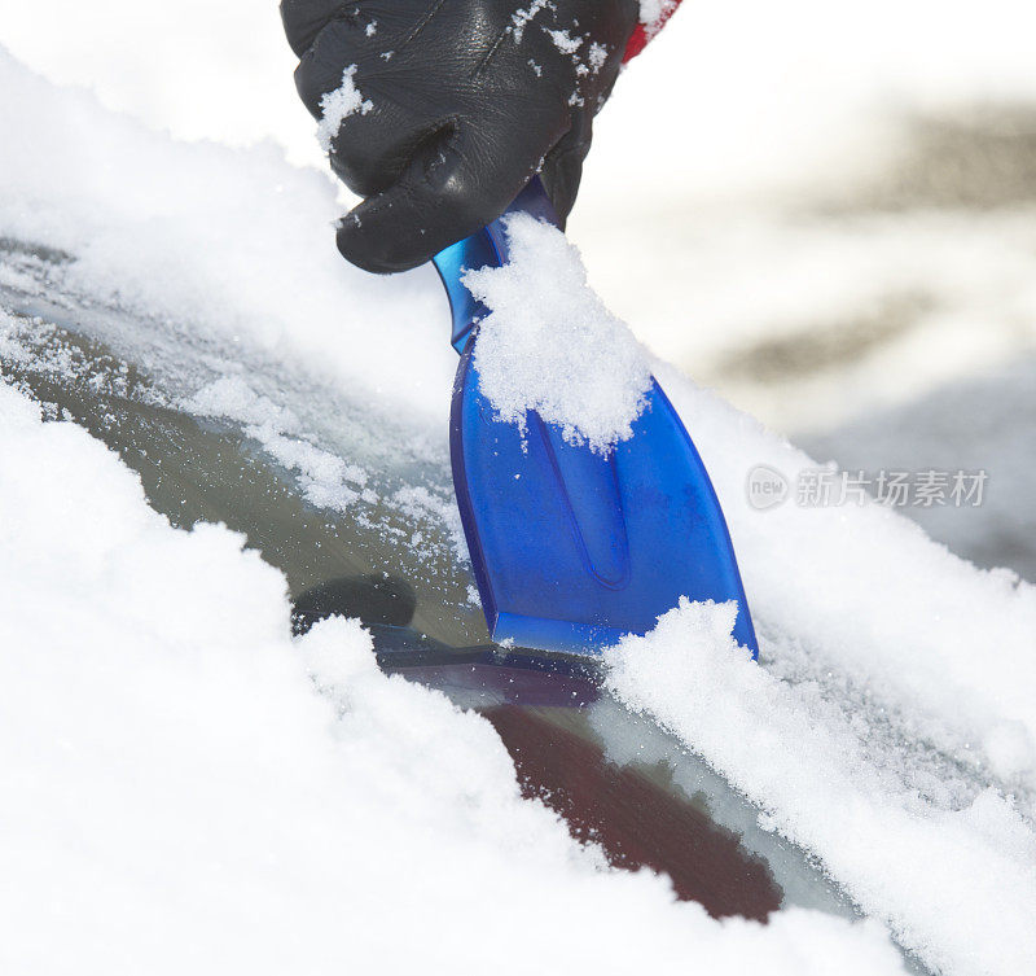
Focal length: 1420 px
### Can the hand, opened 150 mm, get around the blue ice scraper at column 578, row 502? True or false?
true

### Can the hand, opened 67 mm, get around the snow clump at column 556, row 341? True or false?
true

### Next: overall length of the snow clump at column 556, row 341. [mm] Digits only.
84

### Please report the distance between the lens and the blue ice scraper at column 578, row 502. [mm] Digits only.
485

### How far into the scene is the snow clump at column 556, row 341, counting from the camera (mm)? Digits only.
483

